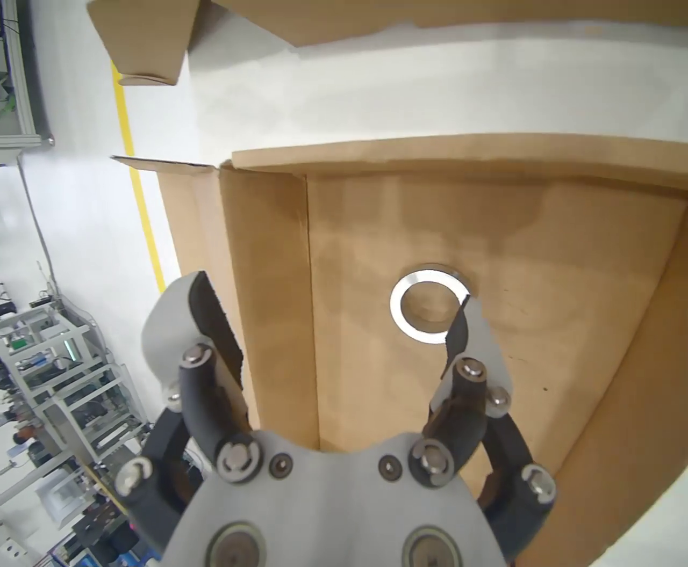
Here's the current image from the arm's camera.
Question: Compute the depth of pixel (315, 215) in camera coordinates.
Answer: Approximately 0.189 m

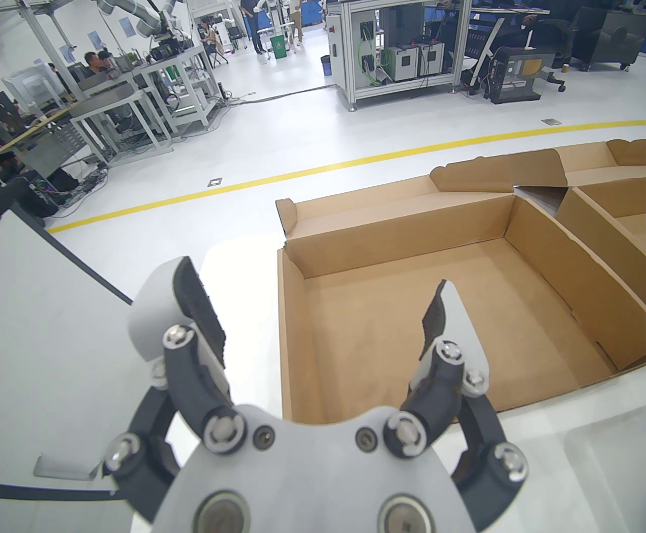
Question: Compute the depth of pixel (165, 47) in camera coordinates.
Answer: Approximately 2.683 m

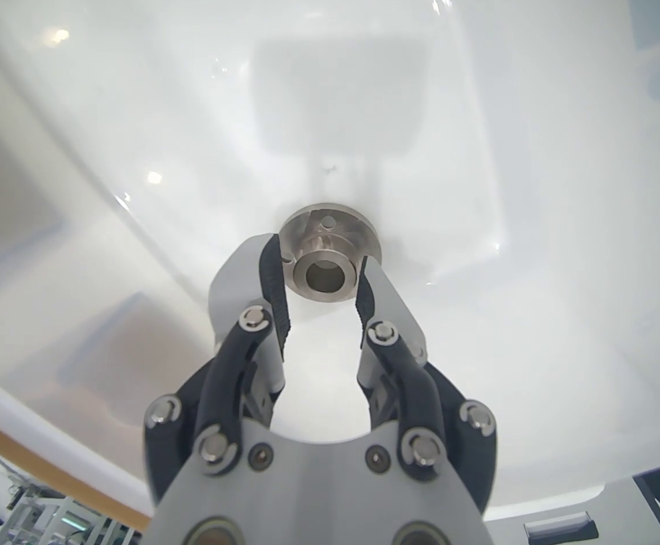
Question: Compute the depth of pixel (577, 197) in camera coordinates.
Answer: Approximately 0.126 m

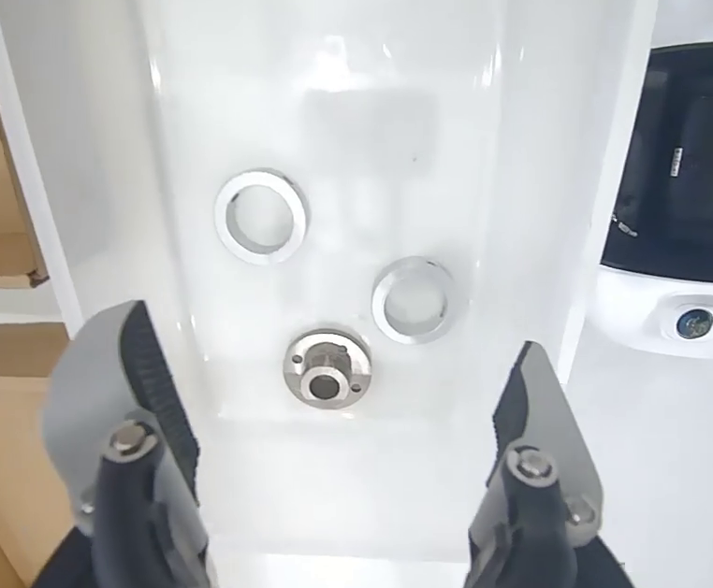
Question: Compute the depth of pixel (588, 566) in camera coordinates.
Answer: Approximately 0.077 m

